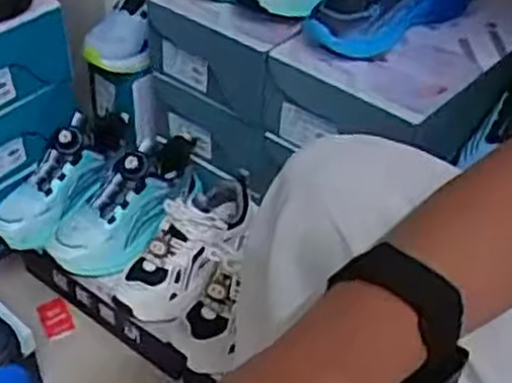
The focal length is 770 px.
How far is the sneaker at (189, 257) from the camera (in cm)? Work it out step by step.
Edges: (245, 177), (129, 314)
Physical size across the line of sight: about 23.4 cm
Size in pixels = sqrt((245 - 129)^2 + (314 - 177)^2) = 180 px
Distance from the camera = focal length * physical size / size in pixels = 770 * 23.4 / 180 = 100.1 cm
